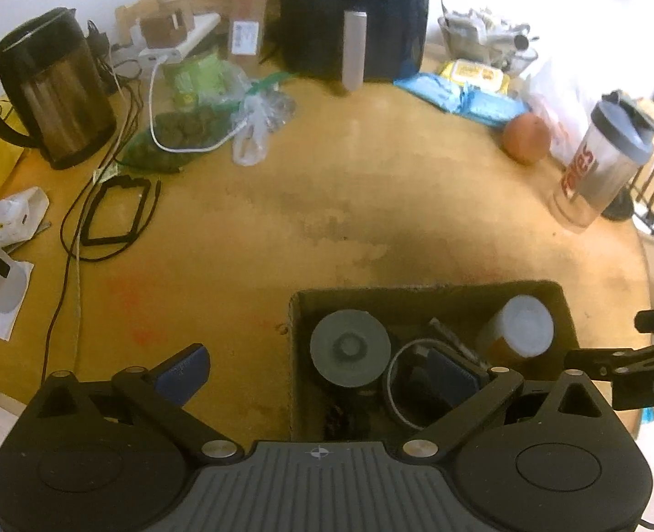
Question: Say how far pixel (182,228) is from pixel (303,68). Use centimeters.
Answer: Looks like 37cm.

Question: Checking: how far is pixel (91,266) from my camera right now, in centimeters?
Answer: 34cm, roughly.

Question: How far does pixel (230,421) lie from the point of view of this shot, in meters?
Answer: It's 0.26m away.

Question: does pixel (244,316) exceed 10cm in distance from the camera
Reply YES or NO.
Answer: YES.

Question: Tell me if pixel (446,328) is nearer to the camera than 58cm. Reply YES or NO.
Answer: YES.

